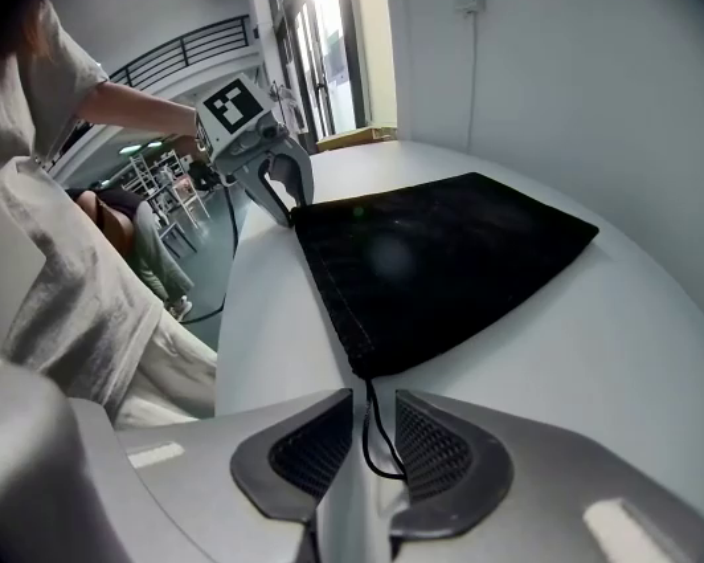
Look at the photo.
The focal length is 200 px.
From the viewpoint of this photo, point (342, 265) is 18.7 centimeters away.
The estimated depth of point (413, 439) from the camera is 7.9 centimeters.
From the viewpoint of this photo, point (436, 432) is 6.3 centimeters away.
